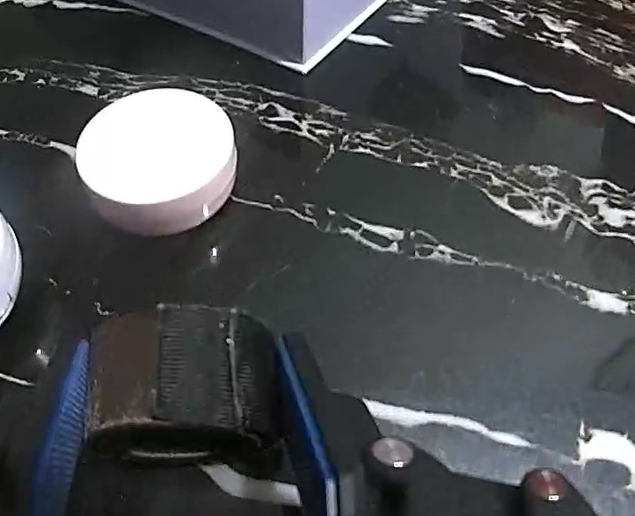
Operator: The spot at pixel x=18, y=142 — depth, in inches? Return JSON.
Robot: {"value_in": 7.2}
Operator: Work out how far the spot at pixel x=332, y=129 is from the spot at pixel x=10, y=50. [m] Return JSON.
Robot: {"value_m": 0.163}
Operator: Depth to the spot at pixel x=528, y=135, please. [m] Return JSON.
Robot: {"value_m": 0.202}
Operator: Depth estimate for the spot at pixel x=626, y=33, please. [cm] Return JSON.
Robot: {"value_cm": 25.5}
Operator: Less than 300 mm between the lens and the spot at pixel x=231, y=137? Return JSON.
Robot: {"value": true}
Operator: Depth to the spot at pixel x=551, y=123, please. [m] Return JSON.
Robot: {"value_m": 0.207}
